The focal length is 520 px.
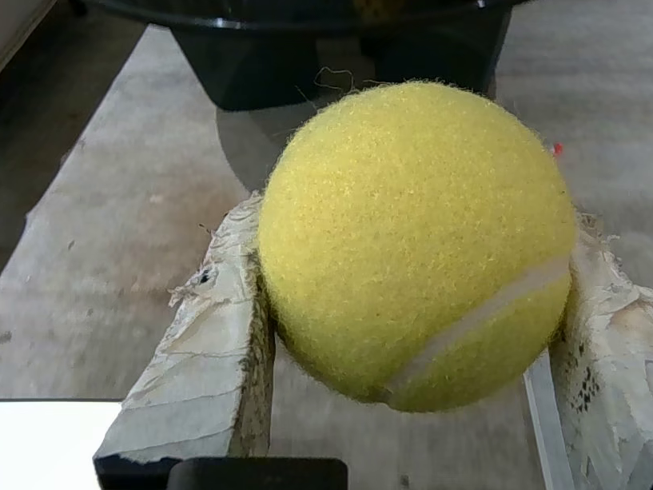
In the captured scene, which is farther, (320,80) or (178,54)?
(178,54)

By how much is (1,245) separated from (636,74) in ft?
4.471

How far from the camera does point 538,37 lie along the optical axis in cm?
121.4

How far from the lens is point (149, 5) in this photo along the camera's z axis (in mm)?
605

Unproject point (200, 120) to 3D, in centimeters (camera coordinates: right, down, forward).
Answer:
(-28.0, -27.6, 116.1)

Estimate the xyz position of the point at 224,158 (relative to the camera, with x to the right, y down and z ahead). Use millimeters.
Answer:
(-211, -178, 1078)

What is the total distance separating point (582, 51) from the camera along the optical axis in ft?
3.815

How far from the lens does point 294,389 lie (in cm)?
76.7

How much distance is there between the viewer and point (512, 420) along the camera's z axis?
0.697 m

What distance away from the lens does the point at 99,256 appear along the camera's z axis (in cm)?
96.4

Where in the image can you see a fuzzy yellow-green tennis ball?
(413,245)

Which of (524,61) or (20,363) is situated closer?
(20,363)

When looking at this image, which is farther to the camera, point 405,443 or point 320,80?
point 320,80

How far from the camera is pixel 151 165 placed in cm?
109.3

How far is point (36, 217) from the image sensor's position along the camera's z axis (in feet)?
3.421

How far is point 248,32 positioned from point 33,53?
1.103 m

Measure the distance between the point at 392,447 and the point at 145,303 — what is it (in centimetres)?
47.4

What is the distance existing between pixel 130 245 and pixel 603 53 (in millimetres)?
1114
